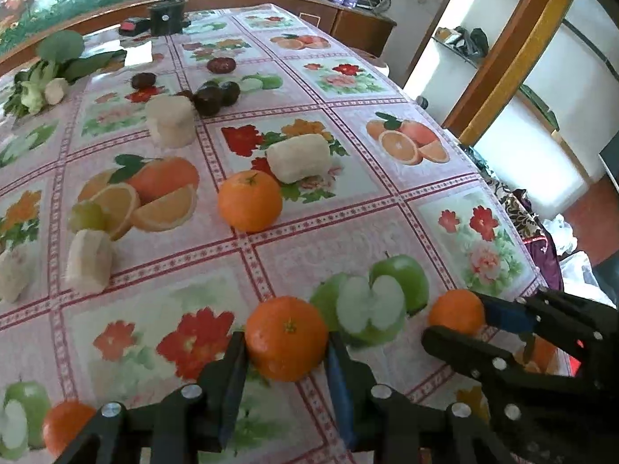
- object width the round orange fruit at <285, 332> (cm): 3
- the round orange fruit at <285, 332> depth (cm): 10
